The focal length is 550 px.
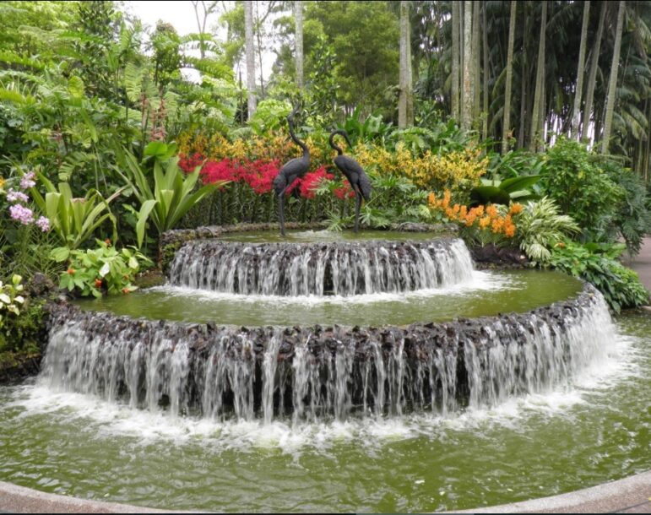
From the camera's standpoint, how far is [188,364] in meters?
4.39

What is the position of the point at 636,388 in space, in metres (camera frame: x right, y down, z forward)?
(2.81, 1.19, 4.96)

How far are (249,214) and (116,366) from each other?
564 centimetres

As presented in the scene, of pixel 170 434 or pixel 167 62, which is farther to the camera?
pixel 167 62

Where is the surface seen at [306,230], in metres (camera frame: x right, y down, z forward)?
(-0.30, -0.44, 8.98)

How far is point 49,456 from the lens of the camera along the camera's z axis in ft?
12.0

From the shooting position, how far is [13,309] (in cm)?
531

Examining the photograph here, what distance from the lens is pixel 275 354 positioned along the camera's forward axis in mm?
4293

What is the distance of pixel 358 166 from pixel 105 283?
365cm

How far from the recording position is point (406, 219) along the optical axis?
9594 mm

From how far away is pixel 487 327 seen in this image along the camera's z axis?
4.68m

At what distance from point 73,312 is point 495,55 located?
2682 cm

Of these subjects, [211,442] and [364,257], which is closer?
[211,442]

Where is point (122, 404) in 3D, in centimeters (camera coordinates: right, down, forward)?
(-172, 124, 463)

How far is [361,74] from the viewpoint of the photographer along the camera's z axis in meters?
30.3

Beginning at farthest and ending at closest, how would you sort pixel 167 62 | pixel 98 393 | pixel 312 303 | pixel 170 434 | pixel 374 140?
pixel 374 140 > pixel 167 62 > pixel 312 303 > pixel 98 393 > pixel 170 434

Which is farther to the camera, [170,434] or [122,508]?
[170,434]

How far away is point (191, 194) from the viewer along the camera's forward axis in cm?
852

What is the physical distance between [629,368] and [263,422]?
12.5ft

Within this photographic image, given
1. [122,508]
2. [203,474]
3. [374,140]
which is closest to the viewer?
[122,508]

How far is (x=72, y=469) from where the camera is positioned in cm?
345

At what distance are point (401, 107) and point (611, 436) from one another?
39.5 feet

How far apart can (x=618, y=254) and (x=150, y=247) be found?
7.77 metres
